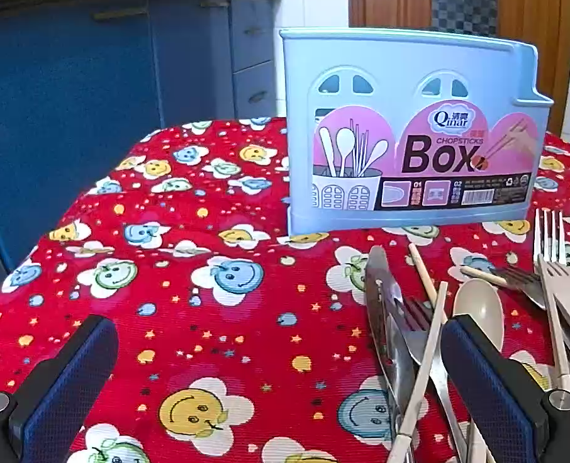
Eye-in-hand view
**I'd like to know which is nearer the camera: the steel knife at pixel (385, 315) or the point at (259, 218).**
The steel knife at pixel (385, 315)

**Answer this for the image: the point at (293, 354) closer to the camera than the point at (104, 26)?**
Yes

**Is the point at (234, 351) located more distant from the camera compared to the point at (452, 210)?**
No

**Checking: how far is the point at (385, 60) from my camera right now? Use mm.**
199 mm

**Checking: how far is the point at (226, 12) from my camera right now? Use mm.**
980 mm

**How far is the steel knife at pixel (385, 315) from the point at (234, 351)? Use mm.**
75 mm

